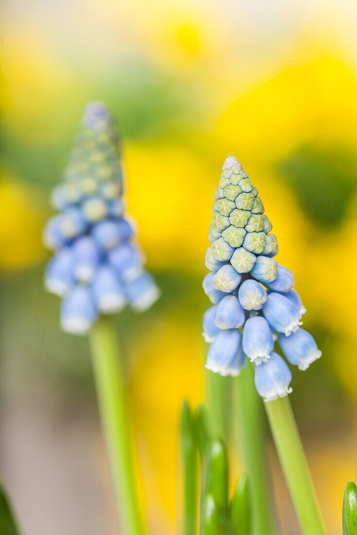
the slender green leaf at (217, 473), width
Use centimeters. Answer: The real-world width of the slender green leaf at (217, 473) is close to 0.4cm.
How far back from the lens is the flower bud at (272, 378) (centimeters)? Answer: The photo places the flower bud at (272, 378) at a depth of 12.0cm.
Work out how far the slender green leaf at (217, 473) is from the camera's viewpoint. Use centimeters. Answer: The slender green leaf at (217, 473) sits 13.6cm from the camera.
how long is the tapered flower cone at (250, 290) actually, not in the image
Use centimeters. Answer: The overall length of the tapered flower cone at (250, 290) works out to 3.8cm.
